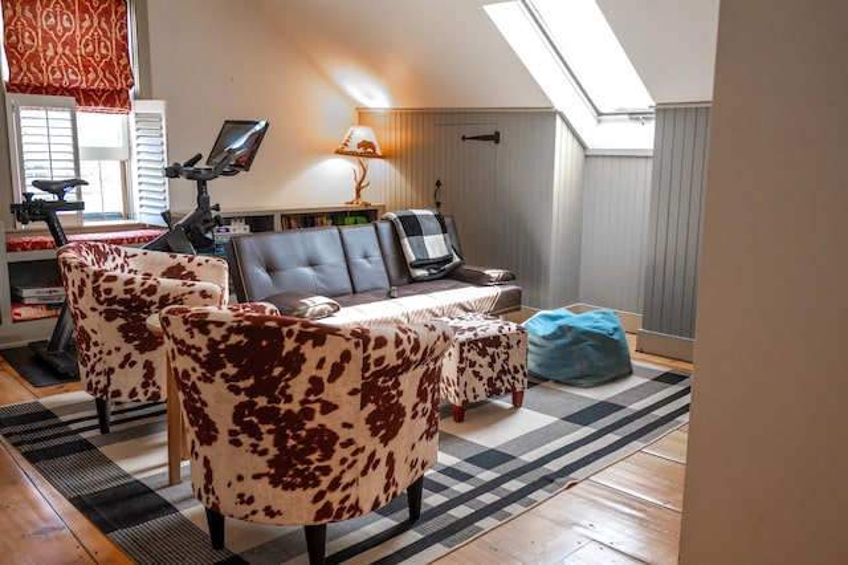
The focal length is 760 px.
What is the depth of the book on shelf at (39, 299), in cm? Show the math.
Edge pixels: (13, 299), (65, 298)
Actual size ≈ 33.7 cm
Apparent size = √((65 - 13)² + (299 - 298)²) = 52 px
Distance = focal length × actual size / apparent size = 760 × 33.7 / 52 = 492.5 cm
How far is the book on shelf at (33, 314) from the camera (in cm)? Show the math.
Edge pixels: (11, 313), (60, 313)
Actual size ≈ 31.8 cm
Apparent size = 60 - 11 = 49 px
Distance = focal length × actual size / apparent size = 760 × 31.8 / 49 = 493.2 cm
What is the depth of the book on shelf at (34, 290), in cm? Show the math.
Edge pixels: (11, 290), (64, 289)
Actual size ≈ 34.4 cm
Apparent size = √((64 - 11)² + (290 - 289)²) = 53 px
Distance = focal length × actual size / apparent size = 760 × 34.4 / 53 = 493.3 cm
